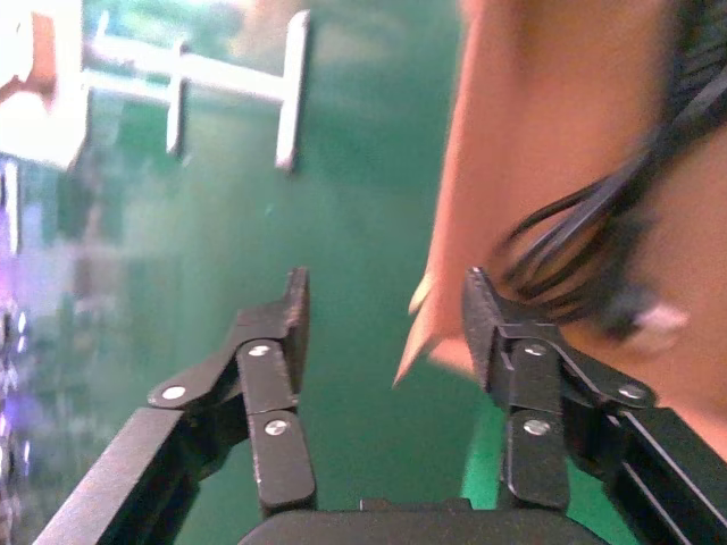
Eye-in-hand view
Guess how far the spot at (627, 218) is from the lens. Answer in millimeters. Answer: ~266 millimeters
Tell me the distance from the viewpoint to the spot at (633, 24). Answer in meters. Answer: ~0.256 meters
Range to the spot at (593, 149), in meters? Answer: ~0.276 meters
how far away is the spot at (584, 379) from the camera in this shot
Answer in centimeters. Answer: ~10.8 centimeters
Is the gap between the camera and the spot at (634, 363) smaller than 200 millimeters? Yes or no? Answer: No
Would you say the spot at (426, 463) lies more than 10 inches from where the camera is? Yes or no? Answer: Yes
